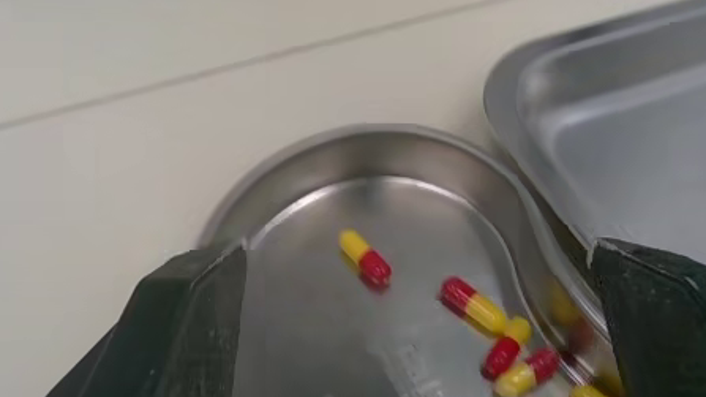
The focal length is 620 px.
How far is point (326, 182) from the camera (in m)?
0.207
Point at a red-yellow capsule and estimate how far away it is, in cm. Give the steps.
Location: (368, 261)
Edges: (340, 235), (388, 283)
Size in the image = sqrt((388 - 340)^2 + (283 - 235)^2) = 68 px
Actual size: about 2.2 cm
Distance = focal length * actual size / size in the image = 620 * 2.2 / 68 = 20.1 cm
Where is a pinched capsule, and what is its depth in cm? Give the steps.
Location: (458, 294)
Edges: (442, 284), (503, 329)
Size in the image = sqrt((503 - 442)^2 + (329 - 284)^2) = 76 px
Actual size: about 2.2 cm
Distance = focal length * actual size / size in the image = 620 * 2.2 / 76 = 17.9 cm
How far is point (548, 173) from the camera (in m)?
0.198
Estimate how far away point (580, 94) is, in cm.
24.8
